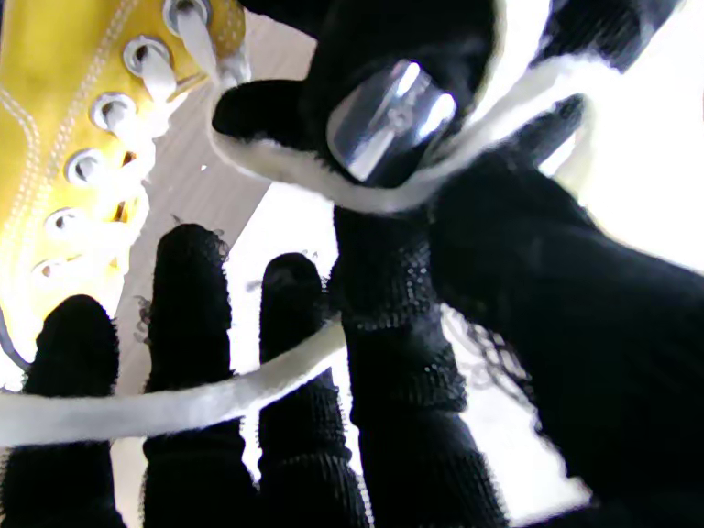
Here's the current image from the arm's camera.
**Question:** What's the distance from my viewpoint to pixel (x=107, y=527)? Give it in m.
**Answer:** 0.091 metres

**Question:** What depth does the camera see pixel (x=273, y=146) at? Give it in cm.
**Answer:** 11.3 centimetres

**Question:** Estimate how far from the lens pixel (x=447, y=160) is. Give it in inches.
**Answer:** 3.7 inches

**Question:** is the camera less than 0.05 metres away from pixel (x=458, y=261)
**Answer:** no

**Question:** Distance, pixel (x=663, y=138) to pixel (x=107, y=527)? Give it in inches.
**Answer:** 34.0 inches

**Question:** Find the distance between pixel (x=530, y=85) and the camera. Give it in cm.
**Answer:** 9.4 centimetres

